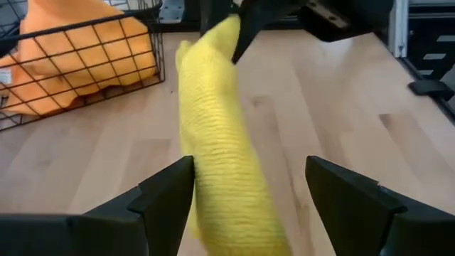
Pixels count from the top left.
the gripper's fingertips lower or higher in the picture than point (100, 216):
Higher
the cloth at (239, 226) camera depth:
8.7 centimeters
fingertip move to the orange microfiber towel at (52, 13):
Left 22.6 centimeters / up 9.4 centimeters / forward 21.2 centimeters
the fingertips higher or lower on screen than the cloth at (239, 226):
Higher
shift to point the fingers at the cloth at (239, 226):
Left 0.6 centimeters / down 0.9 centimeters
